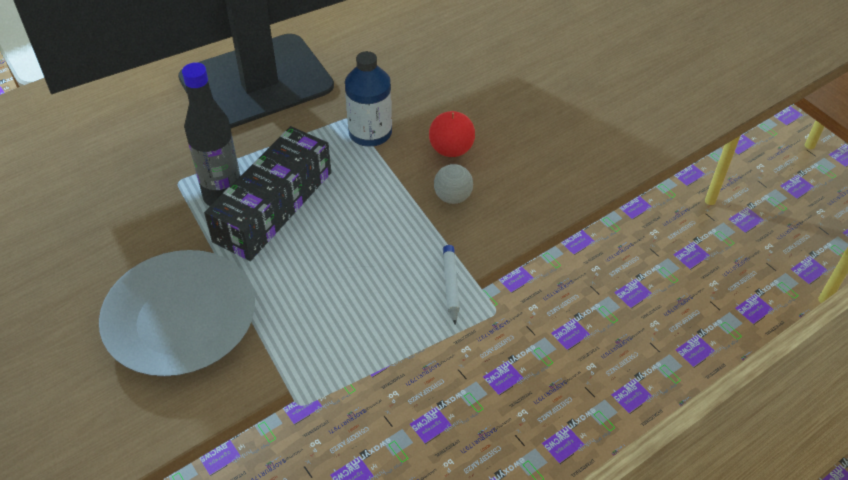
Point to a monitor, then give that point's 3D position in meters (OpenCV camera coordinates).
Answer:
(178,27), at (-0.362, -0.314, 1.348)

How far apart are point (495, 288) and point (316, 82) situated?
87.4 cm

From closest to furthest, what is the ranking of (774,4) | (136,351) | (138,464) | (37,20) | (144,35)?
(138,464) < (136,351) < (37,20) < (144,35) < (774,4)

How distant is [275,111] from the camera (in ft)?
4.746

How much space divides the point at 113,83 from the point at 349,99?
427 millimetres

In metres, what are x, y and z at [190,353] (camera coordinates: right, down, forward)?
(-0.295, 0.144, 1.155)

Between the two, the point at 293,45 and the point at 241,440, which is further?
the point at 241,440

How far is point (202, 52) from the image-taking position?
5.075ft

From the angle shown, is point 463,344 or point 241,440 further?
point 463,344

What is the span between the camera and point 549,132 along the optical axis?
1427 millimetres

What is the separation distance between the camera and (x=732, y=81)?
4.950 ft

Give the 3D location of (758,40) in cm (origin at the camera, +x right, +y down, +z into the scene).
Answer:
(57.8, -34.5, 157.9)

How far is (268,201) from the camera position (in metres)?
1.241

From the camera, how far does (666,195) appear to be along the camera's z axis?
2.394 metres

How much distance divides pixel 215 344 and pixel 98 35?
0.483m

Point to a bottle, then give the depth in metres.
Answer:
(208,136), 1.212 metres

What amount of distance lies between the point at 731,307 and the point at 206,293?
4.571ft

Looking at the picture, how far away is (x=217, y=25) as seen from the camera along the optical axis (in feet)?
4.525

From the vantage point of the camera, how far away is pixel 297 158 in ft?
4.246
